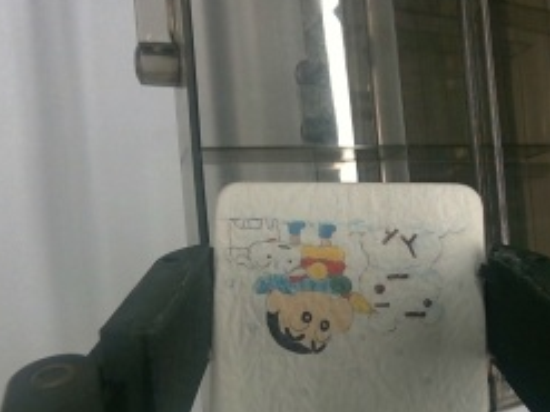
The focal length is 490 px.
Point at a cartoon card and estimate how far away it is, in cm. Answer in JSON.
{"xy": [348, 364], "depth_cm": 8.6}
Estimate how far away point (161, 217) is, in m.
0.204
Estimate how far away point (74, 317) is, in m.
0.189
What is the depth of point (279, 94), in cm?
22.5
